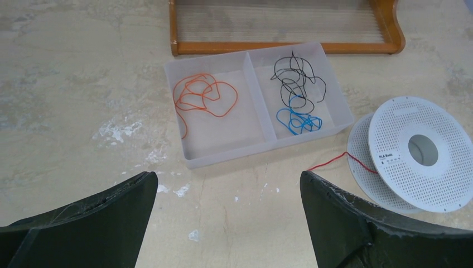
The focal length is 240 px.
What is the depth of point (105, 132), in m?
0.393
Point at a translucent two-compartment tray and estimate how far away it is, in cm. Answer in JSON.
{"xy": [237, 135], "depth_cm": 42.3}
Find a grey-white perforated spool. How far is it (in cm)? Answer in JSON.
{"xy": [419, 142], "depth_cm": 41.6}
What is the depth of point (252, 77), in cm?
42.5
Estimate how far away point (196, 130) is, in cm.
41.5
